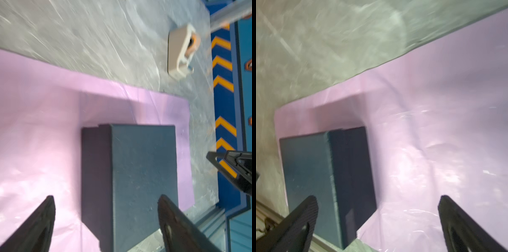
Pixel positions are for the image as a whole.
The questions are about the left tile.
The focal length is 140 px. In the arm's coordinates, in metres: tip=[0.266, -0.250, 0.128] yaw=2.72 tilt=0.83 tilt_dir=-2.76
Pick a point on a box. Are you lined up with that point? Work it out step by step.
Box: at (142, 173)
Where the gripper would land if lowered vertically: (51, 172)
Gap right in the picture ≈ 0.085 m
Gap up in the picture ≈ 0.000 m
Picture right, in the arm's axes = (cos(yaw), sin(yaw)) = (cos(2.72), sin(2.72)) = (-0.912, 0.409)
Picture up, in the arm's axes = (-sin(yaw), cos(yaw)) = (-0.409, -0.912)
Move = gap right * picture right + gap up * picture up = 0.085 * (-0.912, 0.409) + 0.000 * (-0.409, -0.912) = (-0.078, 0.035) m
Target = tip + move = (0.266, -0.250) + (-0.078, 0.035) = (0.188, -0.215) m
Distance to move = sqrt((-0.078)^2 + 0.035^2) = 0.085 m
Lined up (within 0.02 m)? 0.085 >= 0.02, so no
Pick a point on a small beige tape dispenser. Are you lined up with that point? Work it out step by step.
Small beige tape dispenser: at (181, 50)
Where the gripper would land if lowered vertically: (51, 172)
Gap right in the picture ≈ 0.285 m
Gap up in the picture ≈ 0.240 m
Picture right, in the arm's axes = (cos(yaw), sin(yaw)) = (cos(2.72), sin(2.72)) = (-0.912, 0.409)
Picture up, in the arm's axes = (-sin(yaw), cos(yaw)) = (-0.409, -0.912)
Move = gap right * picture right + gap up * picture up = 0.285 * (-0.912, 0.409) + 0.240 * (-0.409, -0.912) = (-0.358, -0.102) m
Target = tip + move = (0.266, -0.250) + (-0.358, -0.102) = (-0.092, -0.352) m
Distance to move = sqrt((-0.358)^2 + (-0.102)^2) = 0.372 m
Lined up (within 0.02 m)? 0.372 >= 0.02, so no
